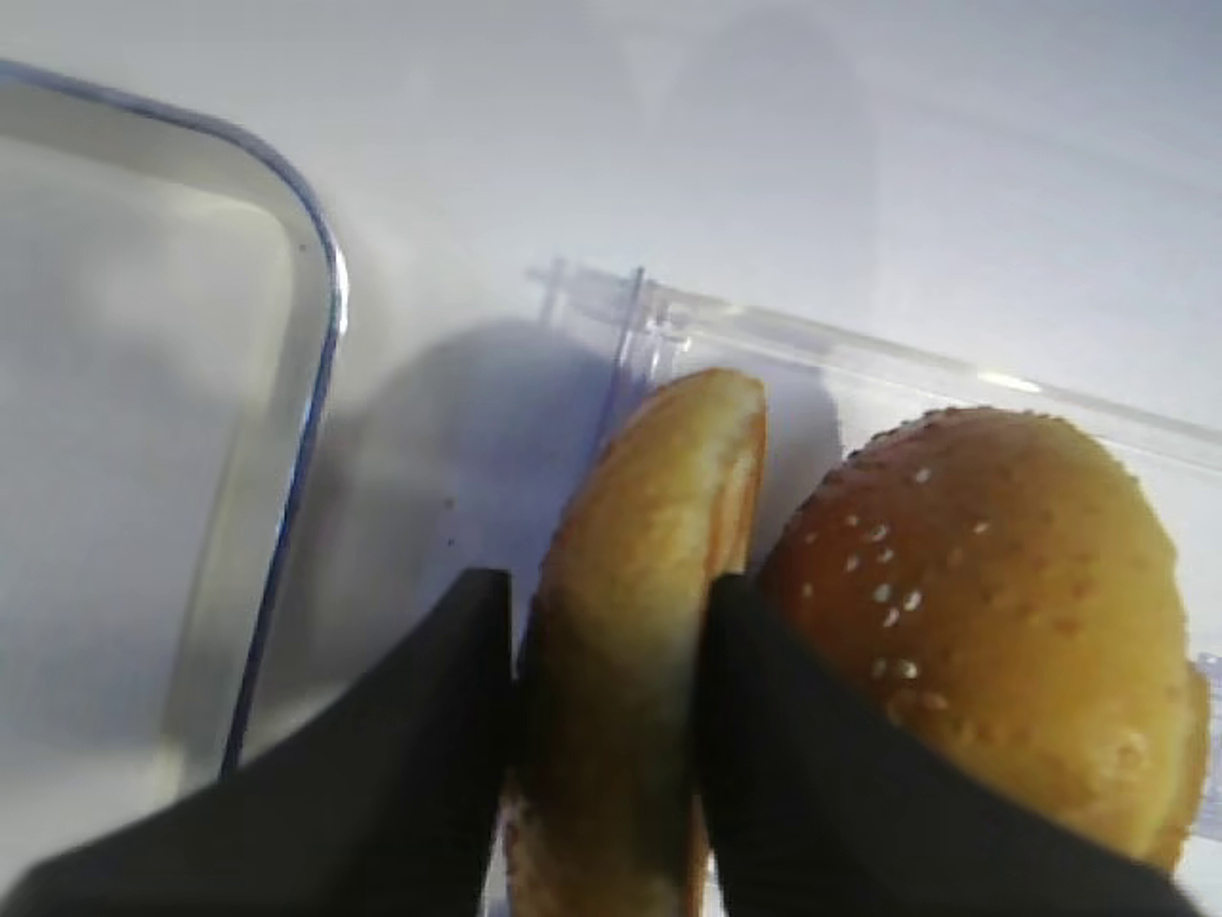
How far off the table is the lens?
Roughly 0.196 m
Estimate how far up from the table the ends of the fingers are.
Roughly 0.076 m
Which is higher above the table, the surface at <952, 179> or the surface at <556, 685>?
The surface at <556, 685>
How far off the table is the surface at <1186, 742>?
Roughly 0.098 m
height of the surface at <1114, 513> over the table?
Roughly 0.085 m
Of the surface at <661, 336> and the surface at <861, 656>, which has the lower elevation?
The surface at <661, 336>
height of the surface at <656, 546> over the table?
Roughly 0.092 m
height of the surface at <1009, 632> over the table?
Roughly 0.091 m
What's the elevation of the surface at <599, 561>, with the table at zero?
Roughly 0.091 m
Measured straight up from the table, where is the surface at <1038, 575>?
Roughly 0.089 m
